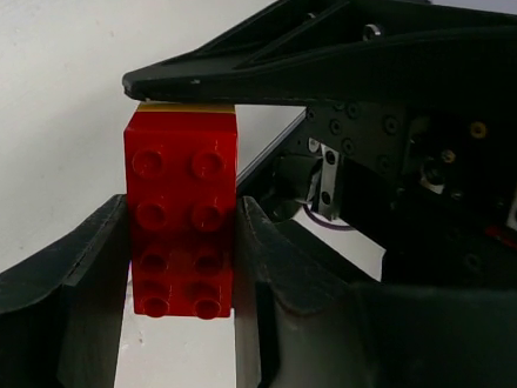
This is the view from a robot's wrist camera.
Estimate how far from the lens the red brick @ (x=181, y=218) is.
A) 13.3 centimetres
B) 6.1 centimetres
A) 13.3 centimetres
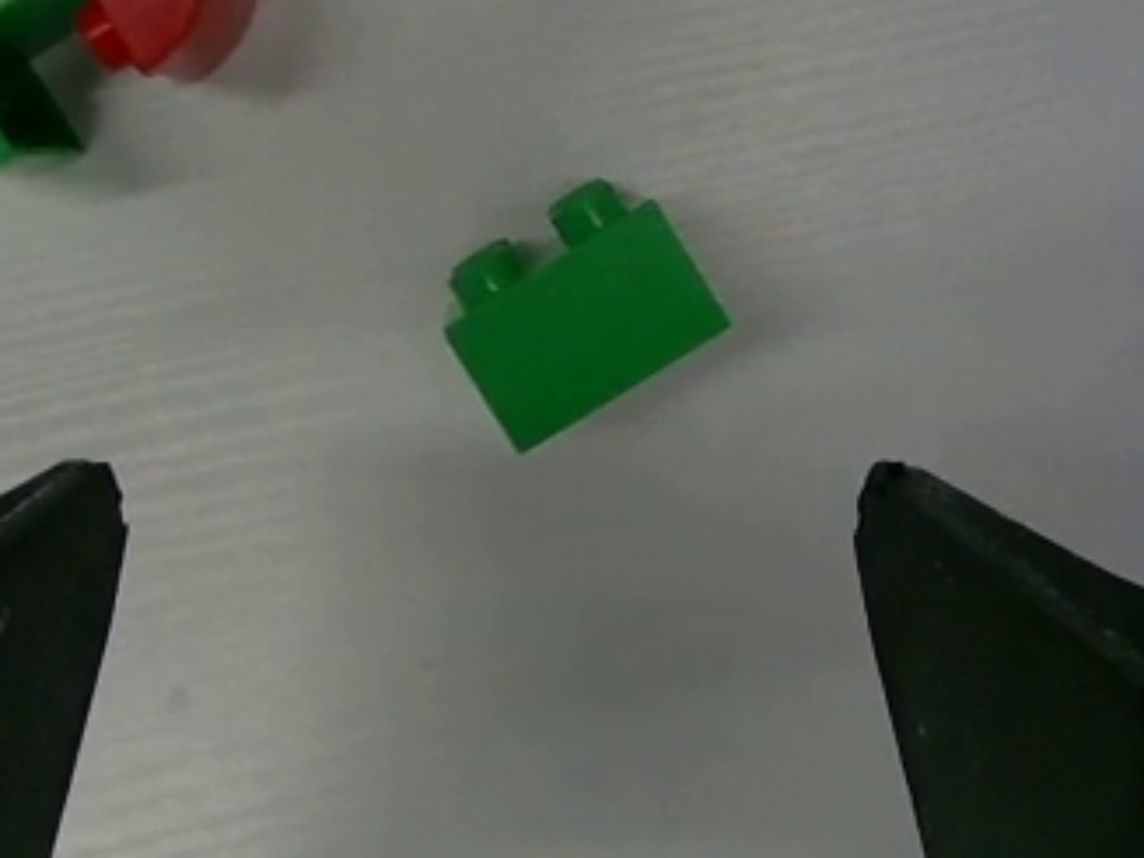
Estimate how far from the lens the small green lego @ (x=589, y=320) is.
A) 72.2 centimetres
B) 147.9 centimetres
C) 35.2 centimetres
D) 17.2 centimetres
D) 17.2 centimetres
